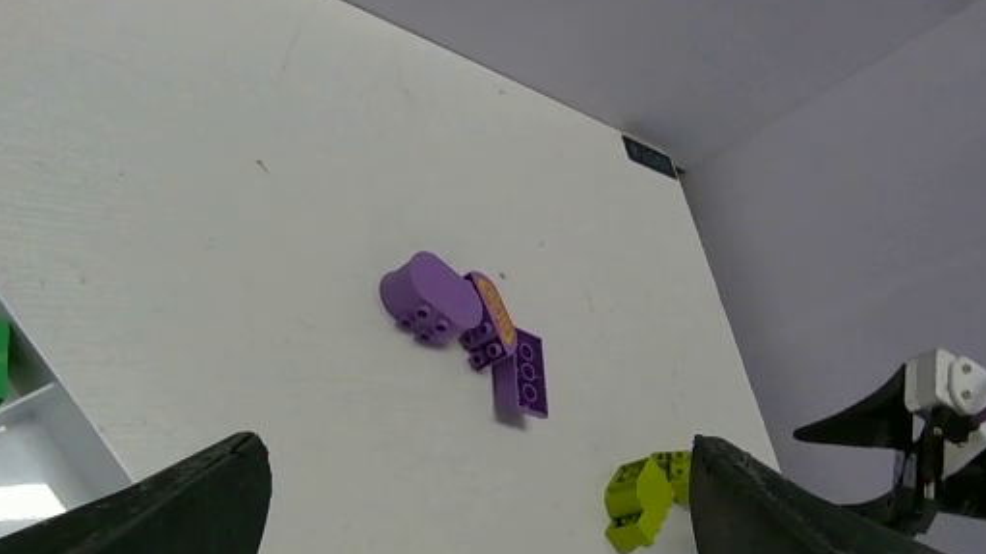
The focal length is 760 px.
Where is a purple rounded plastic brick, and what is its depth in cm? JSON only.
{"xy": [429, 300], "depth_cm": 47.6}
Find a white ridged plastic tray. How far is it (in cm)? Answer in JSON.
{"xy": [8, 470], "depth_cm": 30.2}
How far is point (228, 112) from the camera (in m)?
0.454
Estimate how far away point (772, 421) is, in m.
0.904
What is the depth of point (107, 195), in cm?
37.9
